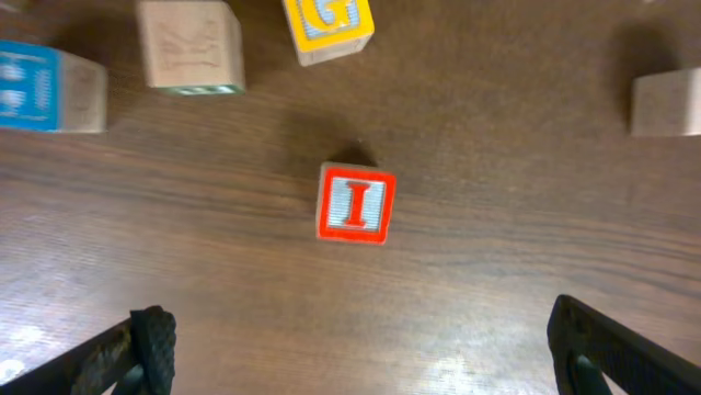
Is the blue block at (44, 86) at a distance of less than 10 inches from the tips of the gripper fingers? Return JSON.
=> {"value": true}
Report the horizontal and vertical correction that brings the gripper in line with the plain wood-coloured block at (188, 43). Measure in inches. Return JSON. Use signs: + is right and up.
=> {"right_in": -2.4, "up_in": 2.6}
Along the tool's pointing axis, how far past the tip is the plain wood-coloured block at (188, 43) (inches)? Return JSON.
=> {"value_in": 2.9}
